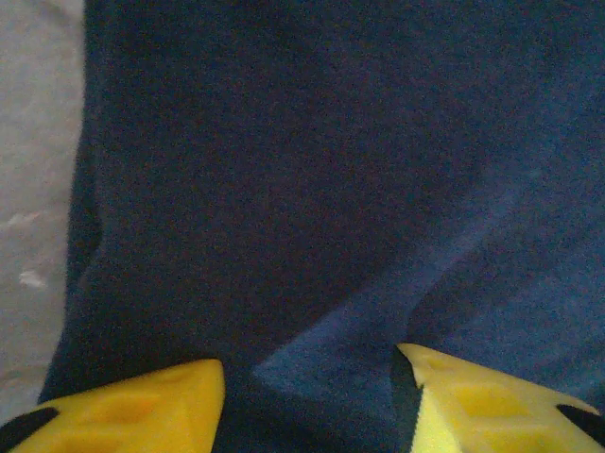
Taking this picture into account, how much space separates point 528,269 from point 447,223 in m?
0.04

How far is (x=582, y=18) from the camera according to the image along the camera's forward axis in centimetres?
8.8

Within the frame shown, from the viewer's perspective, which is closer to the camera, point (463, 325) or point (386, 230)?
point (386, 230)

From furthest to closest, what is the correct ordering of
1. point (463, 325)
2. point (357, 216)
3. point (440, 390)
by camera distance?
point (463, 325), point (357, 216), point (440, 390)

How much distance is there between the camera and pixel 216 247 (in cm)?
8.1

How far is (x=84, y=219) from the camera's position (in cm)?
7.2

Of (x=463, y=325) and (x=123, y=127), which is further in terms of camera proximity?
(x=463, y=325)

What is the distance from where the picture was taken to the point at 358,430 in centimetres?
11.5

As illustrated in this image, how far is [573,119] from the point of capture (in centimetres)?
9.9

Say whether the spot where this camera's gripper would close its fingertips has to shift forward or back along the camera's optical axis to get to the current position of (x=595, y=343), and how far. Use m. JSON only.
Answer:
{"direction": "forward", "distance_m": 0.039}

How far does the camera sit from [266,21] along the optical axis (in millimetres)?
71

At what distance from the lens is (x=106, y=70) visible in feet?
0.22

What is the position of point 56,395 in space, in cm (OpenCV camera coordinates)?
(-5.5, 3.9, 8.4)

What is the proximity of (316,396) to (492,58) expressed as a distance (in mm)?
99

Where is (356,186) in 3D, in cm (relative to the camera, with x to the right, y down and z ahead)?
(1.4, -1.0, 8.7)

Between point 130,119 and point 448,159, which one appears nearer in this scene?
point 130,119

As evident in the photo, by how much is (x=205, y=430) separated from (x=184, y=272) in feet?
0.12

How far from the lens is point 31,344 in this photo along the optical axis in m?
0.08

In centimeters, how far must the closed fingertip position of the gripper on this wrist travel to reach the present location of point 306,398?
1.7

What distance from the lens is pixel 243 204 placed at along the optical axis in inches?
3.15

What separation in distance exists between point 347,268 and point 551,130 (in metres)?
0.07

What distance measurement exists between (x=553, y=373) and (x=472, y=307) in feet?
0.17

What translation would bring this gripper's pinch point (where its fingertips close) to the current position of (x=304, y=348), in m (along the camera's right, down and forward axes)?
(0.001, -0.003, 0.003)

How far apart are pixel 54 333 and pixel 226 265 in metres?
0.04

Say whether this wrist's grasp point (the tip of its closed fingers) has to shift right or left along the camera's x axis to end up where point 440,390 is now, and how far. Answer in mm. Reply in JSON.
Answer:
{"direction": "right", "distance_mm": 25}

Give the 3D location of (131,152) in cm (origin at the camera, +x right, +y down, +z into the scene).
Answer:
(-3.1, -1.4, 7.0)

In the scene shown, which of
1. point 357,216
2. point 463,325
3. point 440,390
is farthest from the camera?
point 463,325
